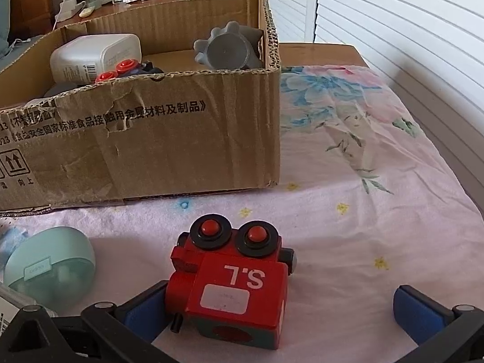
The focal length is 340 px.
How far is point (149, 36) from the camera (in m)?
0.328
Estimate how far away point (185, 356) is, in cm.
13.1
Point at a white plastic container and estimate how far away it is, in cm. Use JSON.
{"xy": [77, 62], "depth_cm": 25.7}
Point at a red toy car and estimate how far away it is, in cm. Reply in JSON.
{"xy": [229, 281], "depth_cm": 12.7}
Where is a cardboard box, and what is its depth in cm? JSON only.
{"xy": [189, 131], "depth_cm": 16.0}
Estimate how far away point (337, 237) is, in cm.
17.7
